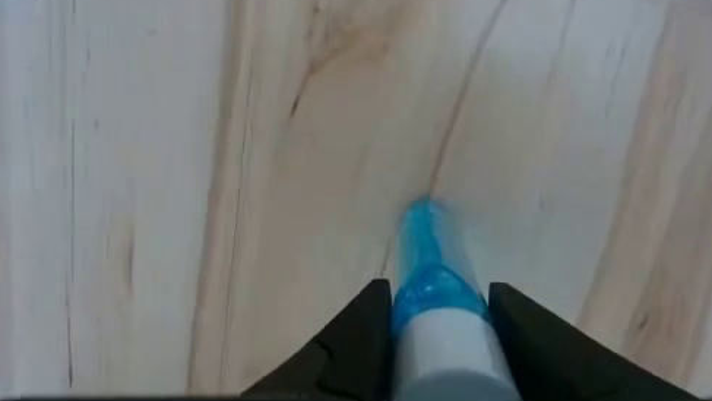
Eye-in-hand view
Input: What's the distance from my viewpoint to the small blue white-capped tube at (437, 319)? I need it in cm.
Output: 8.0
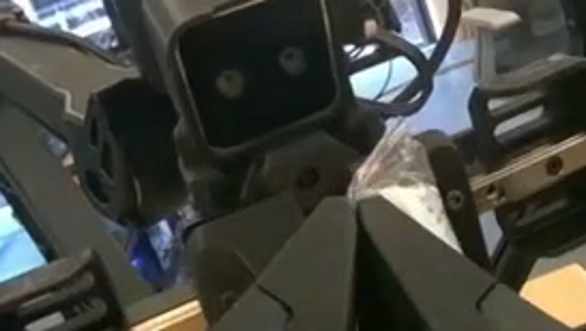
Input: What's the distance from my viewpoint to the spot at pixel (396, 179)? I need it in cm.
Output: 17.6
